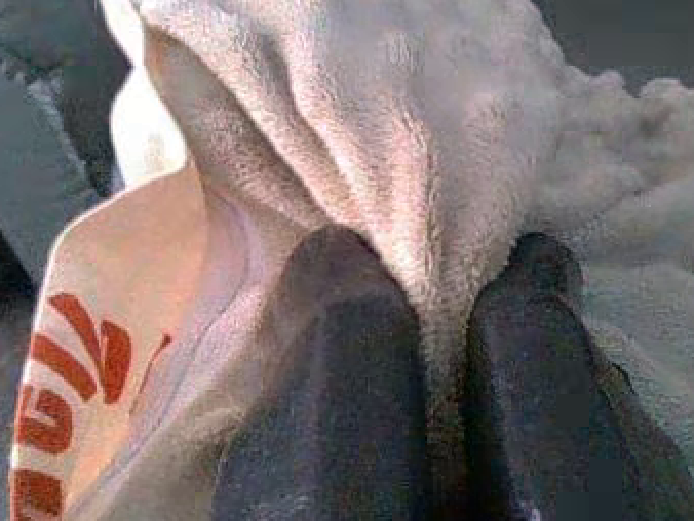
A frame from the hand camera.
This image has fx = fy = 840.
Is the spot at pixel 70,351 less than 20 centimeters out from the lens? Yep
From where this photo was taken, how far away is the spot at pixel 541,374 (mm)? 68
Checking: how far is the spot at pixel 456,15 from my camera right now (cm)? 13.5
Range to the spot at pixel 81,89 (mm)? 620
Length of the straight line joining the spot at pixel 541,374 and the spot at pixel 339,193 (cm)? 3.8
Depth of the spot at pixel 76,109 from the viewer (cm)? 62.5
